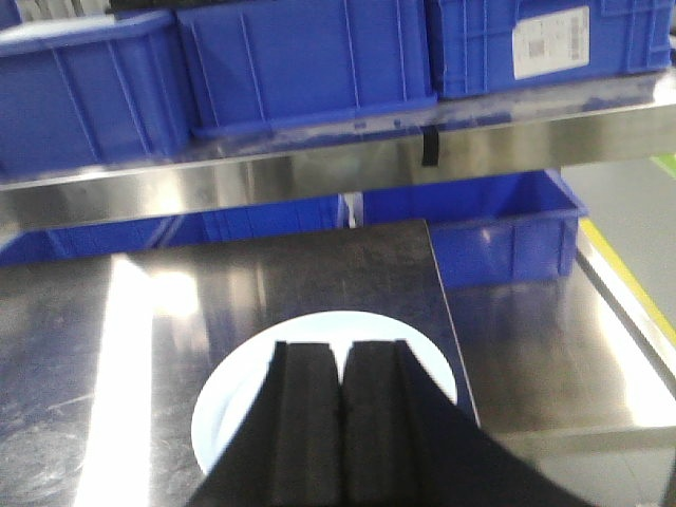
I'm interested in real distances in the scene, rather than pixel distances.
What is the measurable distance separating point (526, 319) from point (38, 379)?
35.84 inches

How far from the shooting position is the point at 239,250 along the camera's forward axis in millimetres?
619

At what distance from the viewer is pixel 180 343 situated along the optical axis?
1.578ft

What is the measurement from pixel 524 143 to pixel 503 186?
26.35 inches

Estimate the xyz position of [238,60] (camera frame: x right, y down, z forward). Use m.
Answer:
(-0.127, -0.222, 0.675)

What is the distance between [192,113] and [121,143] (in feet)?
0.364

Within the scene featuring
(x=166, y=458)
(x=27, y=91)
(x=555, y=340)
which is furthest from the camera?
(x=555, y=340)

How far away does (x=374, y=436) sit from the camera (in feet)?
0.278

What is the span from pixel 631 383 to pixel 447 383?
685mm

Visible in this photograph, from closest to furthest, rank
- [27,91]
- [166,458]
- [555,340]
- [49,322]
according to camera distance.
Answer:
[166,458], [49,322], [27,91], [555,340]

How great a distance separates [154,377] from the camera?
44.5 centimetres

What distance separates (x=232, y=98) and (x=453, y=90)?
0.296 m

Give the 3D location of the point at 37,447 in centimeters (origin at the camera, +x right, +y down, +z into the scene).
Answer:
(-22.2, 15.9, 39.2)

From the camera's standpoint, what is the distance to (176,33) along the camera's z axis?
664mm

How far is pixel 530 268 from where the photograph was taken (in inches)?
47.12

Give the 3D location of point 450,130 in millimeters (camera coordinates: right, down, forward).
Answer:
(120, -110, 560)

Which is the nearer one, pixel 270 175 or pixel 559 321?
pixel 270 175

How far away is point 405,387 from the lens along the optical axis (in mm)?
95

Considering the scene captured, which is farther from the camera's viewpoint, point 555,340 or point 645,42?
point 555,340

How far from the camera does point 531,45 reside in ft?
2.240

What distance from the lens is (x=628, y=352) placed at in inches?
37.76

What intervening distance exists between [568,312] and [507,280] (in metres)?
0.164

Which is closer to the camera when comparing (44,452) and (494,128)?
(44,452)
